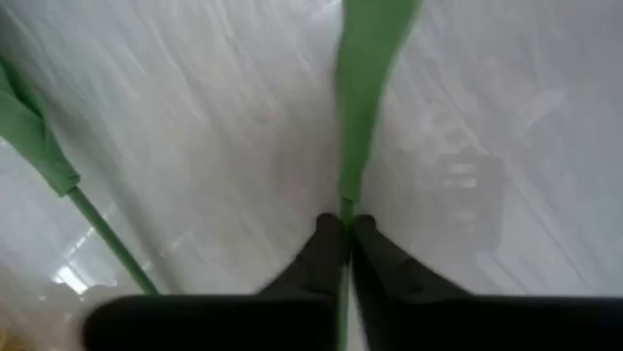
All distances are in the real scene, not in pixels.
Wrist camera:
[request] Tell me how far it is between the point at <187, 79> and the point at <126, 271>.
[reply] 0.062m
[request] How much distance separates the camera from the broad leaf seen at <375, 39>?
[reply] 0.084m
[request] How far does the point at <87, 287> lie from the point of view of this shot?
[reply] 0.098m
